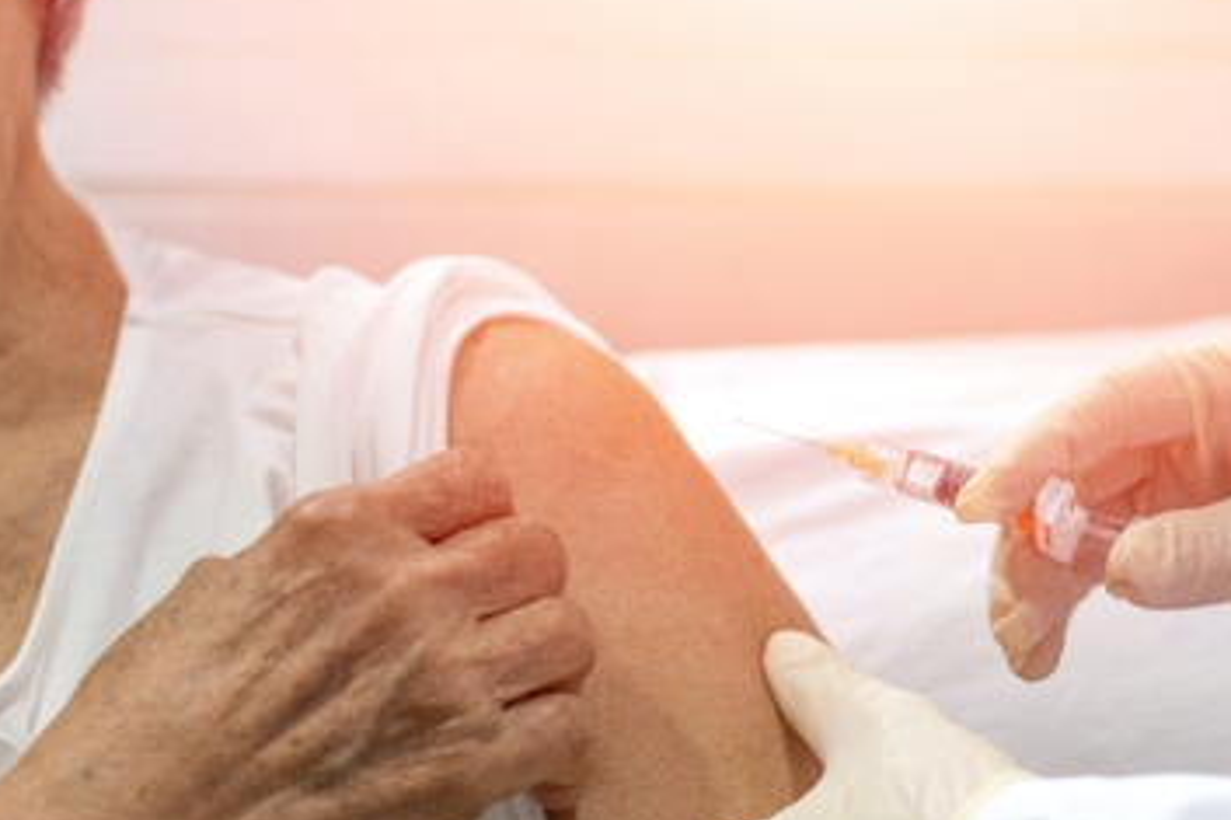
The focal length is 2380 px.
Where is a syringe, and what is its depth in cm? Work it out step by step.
Location: (950, 479)
Edges: (741, 420), (1117, 539)
Span in the image = sqrt((1117 - 741)**2 + (539 - 420)**2) = 394 px
True span ~ 9.6 cm
Depth = focal length * true span / span in the image = 2380 * 9.6 / 394 = 58.0 cm
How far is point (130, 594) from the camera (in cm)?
55.5
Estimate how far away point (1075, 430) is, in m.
0.574
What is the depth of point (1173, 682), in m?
0.678
